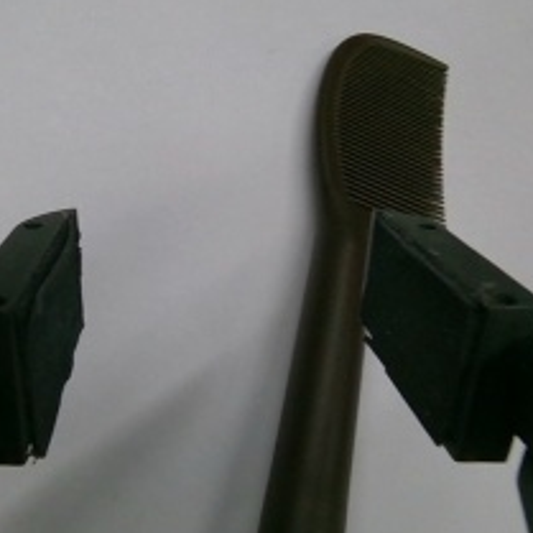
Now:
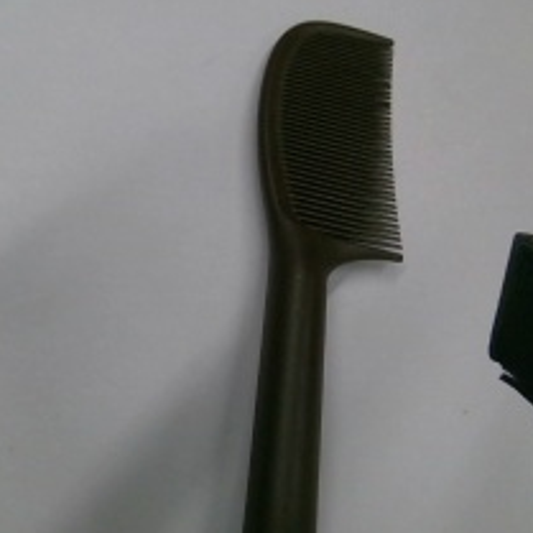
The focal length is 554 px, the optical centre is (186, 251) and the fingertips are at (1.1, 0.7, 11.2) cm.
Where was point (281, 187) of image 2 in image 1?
[335, 167]
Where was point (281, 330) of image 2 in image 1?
[327, 292]
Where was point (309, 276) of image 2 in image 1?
[359, 247]
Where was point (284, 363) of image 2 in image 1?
[328, 323]
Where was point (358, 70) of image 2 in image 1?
[412, 83]
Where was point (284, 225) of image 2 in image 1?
[335, 199]
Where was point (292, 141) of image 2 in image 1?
[347, 130]
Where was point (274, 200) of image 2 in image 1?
[327, 176]
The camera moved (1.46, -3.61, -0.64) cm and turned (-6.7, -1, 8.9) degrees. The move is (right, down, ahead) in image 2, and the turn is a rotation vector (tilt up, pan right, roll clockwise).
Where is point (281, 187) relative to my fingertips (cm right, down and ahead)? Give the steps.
Match in image 1: (335, 167)
Lens distortion: small
Corrected for the turn = (335, 167) rotated by (6.7, 1, -8.9) degrees = (329, 75)
Disparity in y = 75 − 187 = -112 px
Pixels from centre = 75 − 251 = -176 px
Depth = (focal length × move down − pixels from centre × move ahead) ÷ disparity = (554 × (-3.61) − (-176) × (-0.64)) ÷ (-112) = (-1999.94 − 112.64) ÷ (-112) = -2112.58 ÷ (-112) = 18.9 cm
Right of the camera = (x − centre x) × depth ÷ focal length = (281 − 186) × 18.9 ÷ 554 = 3.2 cm
Down from the camera = (y − centre y) × depth ÷ focal length = (187 − 251) × 18.9 ÷ 554 = -2.2 cm
Offset = (right, down, depth) − fingertips = (3.2, -2.2, 18.9) − (1.1, 0.7, 11.2) = (2.1, -2.9, 7.7) cm
Is that point where the fingertips would close? no
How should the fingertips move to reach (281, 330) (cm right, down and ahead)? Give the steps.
Match in image 1: (327, 292)
Lens distortion: small
Corrected for the turn = (327, 292) rotated by (6.7, 1, -8.9) degrees = (337, 204)
Disparity in y = 204 − 330 = -126 px
Pixels from centre = 204 − 251 = -47 px
Depth = (focal length × move down − pixels from centre × move ahead) ÷ disparity = (554 × (-3.61) − (-47) × (-0.64)) ÷ (-126) = (-1999.94 − 30.08) ÷ (-126) = -2030.02 ÷ (-126) = 16.1 cm
Right of the camera = (x − centre x) × depth ÷ focal length = (281 − 186) × 16.1 ÷ 554 = 2.8 cm
Down from the camera = (y − centre y) × depth ÷ focal length = (330 − 251) × 16.1 ÷ 554 = 2.3 cm
Offset = (right, down, depth) − fingertips = (2.8, 2.3, 16.1) − (1.1, 0.7, 11.2) = (1.7, 1.6, 4.9) cm
Is that point where the fingertips would close? no
